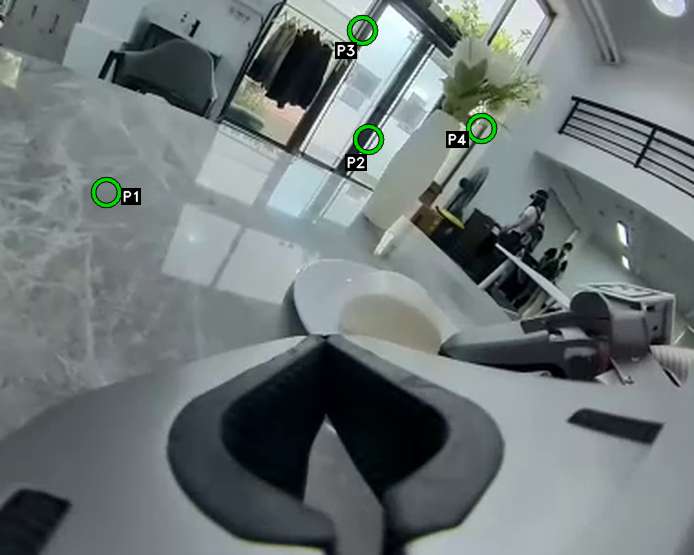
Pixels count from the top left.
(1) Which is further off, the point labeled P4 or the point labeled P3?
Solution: the point labeled P4
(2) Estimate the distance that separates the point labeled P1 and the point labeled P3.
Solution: about 3.54 m
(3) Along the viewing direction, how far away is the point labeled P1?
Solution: about 0.15 m
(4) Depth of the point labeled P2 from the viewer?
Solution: about 3.40 m
